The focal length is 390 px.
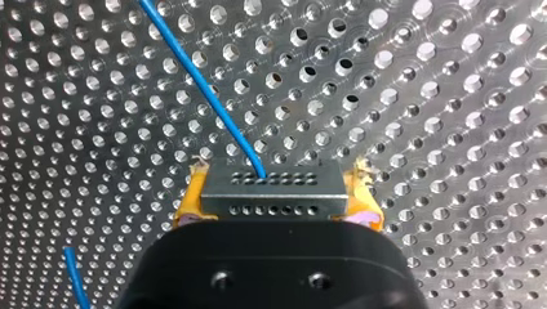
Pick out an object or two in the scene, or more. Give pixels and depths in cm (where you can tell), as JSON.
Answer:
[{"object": "grey metal connector", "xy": [271, 180], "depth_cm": 11.7}, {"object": "blue cable", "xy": [199, 80]}]

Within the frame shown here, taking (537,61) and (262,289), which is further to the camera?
(537,61)

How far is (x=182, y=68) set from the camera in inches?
9.02

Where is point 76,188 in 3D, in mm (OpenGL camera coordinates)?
(-157, -24, -311)

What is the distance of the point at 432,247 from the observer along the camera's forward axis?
0.251 meters

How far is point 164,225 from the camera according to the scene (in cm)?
31.0

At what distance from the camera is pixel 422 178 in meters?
0.226

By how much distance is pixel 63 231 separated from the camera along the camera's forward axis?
347mm

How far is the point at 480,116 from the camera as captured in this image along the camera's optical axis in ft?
0.652

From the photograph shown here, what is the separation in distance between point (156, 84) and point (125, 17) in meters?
0.041

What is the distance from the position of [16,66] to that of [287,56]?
18.7 centimetres

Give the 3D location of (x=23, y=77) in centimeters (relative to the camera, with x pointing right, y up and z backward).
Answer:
(-16.9, 5.5, -26.4)

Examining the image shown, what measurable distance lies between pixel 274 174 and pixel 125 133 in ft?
0.588

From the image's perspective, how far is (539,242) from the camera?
9.01 inches

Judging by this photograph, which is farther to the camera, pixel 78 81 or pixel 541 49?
pixel 78 81

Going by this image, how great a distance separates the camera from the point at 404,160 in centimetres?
22.4

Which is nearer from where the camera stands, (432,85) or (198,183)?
(198,183)

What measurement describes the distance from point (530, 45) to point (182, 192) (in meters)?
0.227
